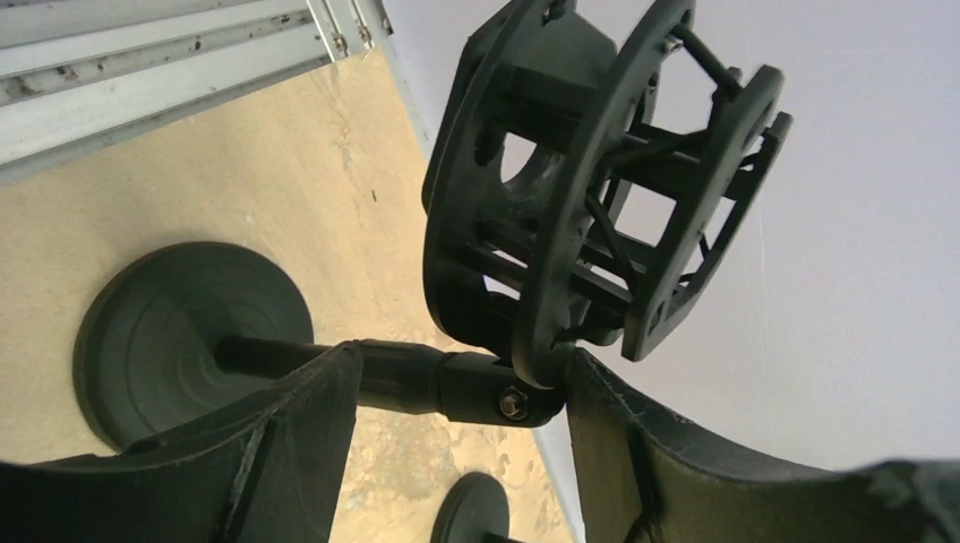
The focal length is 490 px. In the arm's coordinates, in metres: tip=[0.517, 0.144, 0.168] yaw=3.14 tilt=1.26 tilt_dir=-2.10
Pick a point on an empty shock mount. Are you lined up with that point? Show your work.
Empty shock mount: at (589, 192)
Where the gripper would land, going straight down: (456, 355)
Offset right in the picture ≈ -0.040 m (measured parallel to the ground, though from here the point appears right of the landing spot)
Offset up in the picture ≈ 0.032 m
Picture right, in the arm's axes = (cos(yaw), sin(yaw)) = (cos(3.14), sin(3.14)) = (-1.000, 0.002)
Picture up, in the arm's axes = (-sin(yaw), cos(yaw)) = (-0.002, -1.000)
Move = offset right × picture right + offset up × picture up = -0.040 × (-1.000, 0.002) + 0.032 × (-0.002, -1.000) = (0.040, -0.032) m
Target = tip + move = (0.517, 0.144) + (0.040, -0.032) = (0.557, 0.112) m
Length of the move = √(0.040² + (-0.032)²) = 0.051 m
Lined up (within 0.02 m)? 0.051 ≥ 0.02, so no
